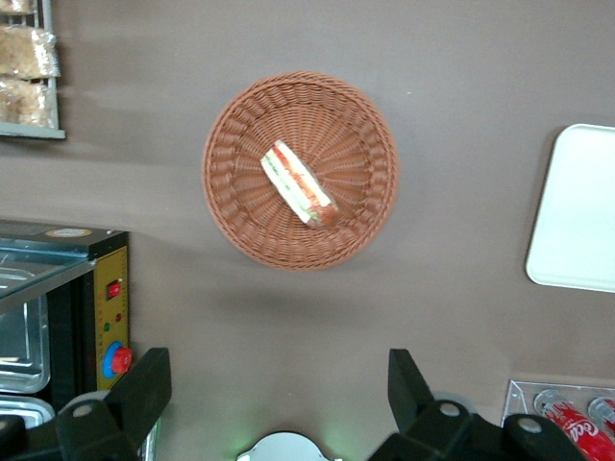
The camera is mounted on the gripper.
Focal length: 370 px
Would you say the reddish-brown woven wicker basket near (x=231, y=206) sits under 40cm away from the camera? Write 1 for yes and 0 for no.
0

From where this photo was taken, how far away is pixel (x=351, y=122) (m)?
Around 0.575m.

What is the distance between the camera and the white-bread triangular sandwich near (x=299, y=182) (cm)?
Its depth is about 51.9cm.

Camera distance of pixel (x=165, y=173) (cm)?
Roughly 61.2cm from the viewpoint.

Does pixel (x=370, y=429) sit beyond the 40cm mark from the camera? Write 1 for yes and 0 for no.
1

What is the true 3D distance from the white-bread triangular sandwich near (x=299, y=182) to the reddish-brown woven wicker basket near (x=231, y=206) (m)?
~0.138m

